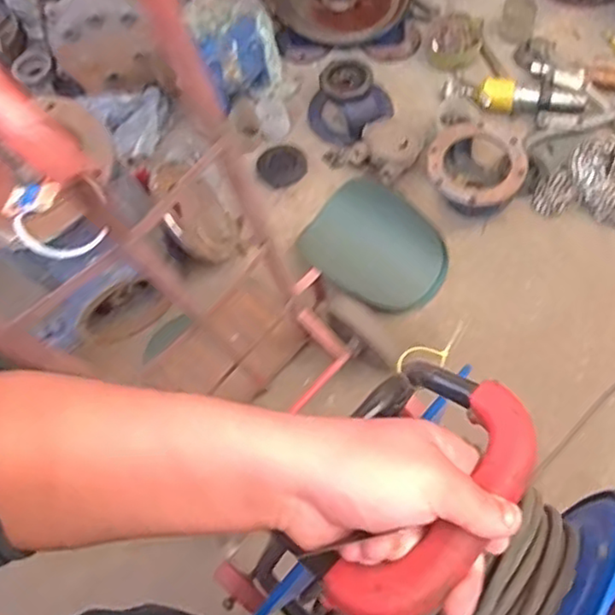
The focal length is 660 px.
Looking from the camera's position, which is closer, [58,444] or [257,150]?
[58,444]

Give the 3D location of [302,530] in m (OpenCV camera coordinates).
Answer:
(-0.001, 0.119, 0.368)

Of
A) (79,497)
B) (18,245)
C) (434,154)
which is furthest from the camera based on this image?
(434,154)

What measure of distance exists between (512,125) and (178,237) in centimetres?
94.4

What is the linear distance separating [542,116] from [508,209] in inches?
11.75

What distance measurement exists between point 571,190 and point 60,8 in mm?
1397

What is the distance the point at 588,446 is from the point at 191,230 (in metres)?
1.068

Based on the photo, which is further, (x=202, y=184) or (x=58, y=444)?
(x=202, y=184)

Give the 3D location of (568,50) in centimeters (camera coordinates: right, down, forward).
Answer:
(76.9, -75.8, 181.9)

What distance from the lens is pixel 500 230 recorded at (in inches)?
65.59

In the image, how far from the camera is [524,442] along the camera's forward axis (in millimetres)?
388

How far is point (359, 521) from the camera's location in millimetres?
342

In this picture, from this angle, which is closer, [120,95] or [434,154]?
[434,154]

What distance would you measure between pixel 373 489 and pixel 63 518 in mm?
185

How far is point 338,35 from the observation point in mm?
1922

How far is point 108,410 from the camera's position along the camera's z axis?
15.36 inches

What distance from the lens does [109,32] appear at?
5.589ft

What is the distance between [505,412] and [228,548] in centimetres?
54.5

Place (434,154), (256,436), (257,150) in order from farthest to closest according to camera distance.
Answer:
(257,150) → (434,154) → (256,436)

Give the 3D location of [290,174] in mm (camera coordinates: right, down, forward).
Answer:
(-45, -370, 1816)

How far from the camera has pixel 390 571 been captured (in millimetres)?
373

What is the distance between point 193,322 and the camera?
1675 millimetres

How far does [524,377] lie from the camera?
1.533m
